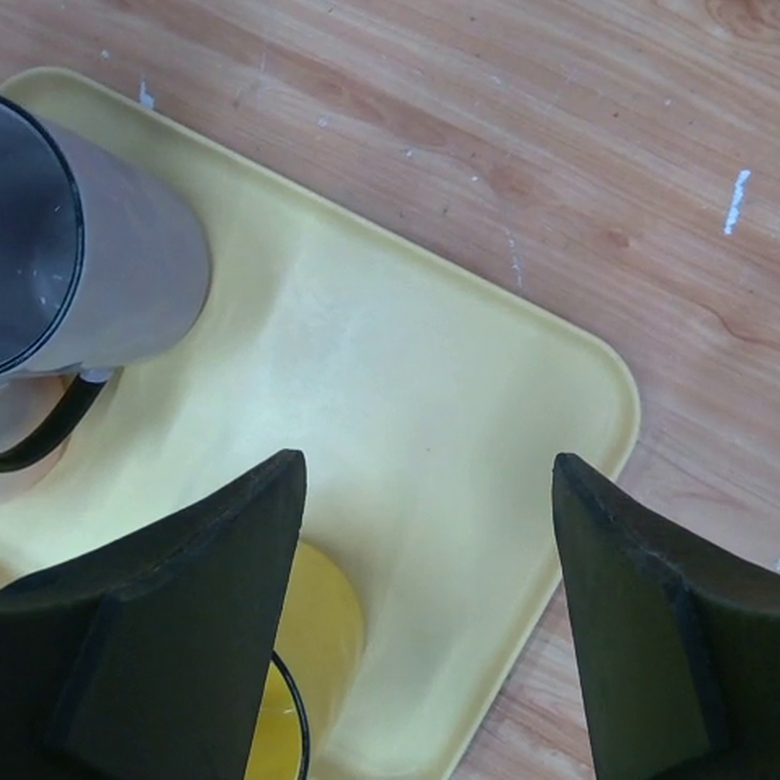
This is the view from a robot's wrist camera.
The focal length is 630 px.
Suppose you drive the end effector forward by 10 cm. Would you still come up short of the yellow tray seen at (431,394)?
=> nope
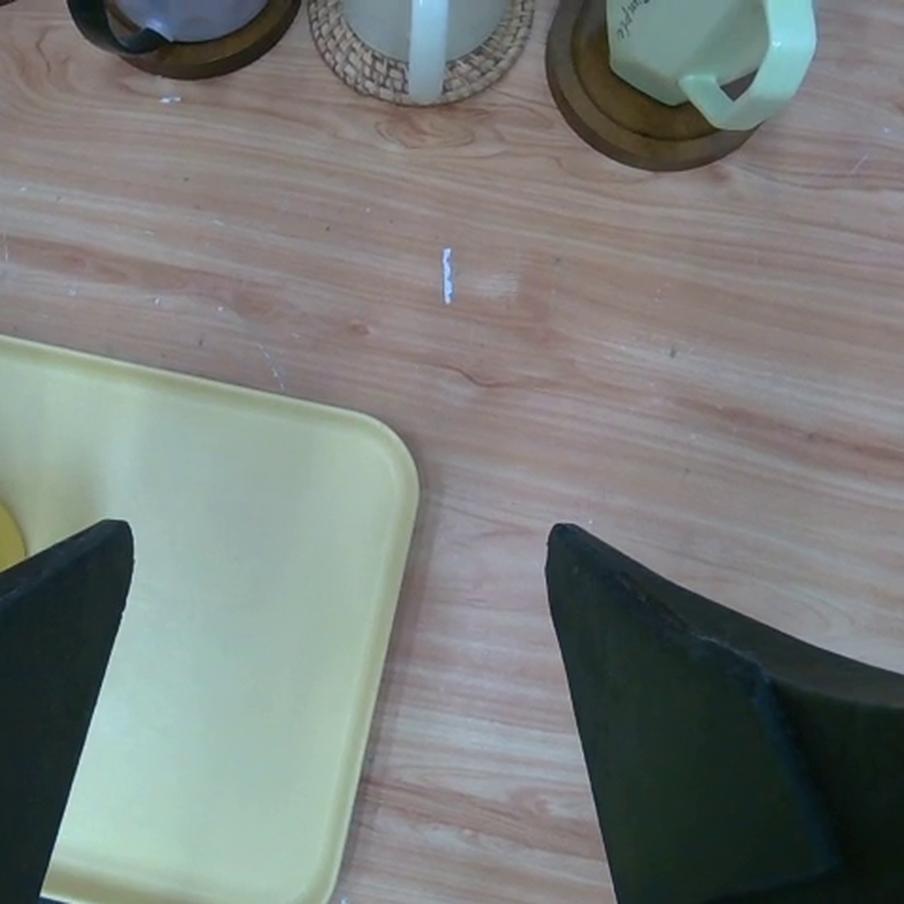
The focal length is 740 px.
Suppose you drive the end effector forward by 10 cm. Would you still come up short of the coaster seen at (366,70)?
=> yep
